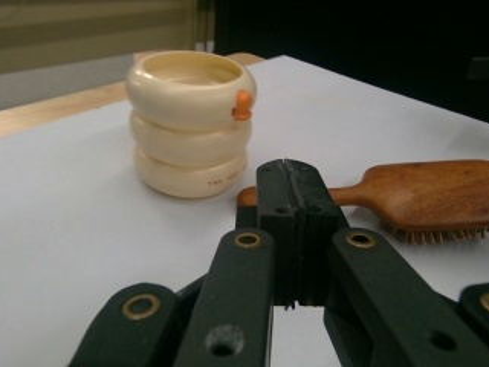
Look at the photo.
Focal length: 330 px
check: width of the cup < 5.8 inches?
Yep
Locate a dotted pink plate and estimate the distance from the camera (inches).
I don't see the dotted pink plate anywhere in the frame.
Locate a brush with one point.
453,190
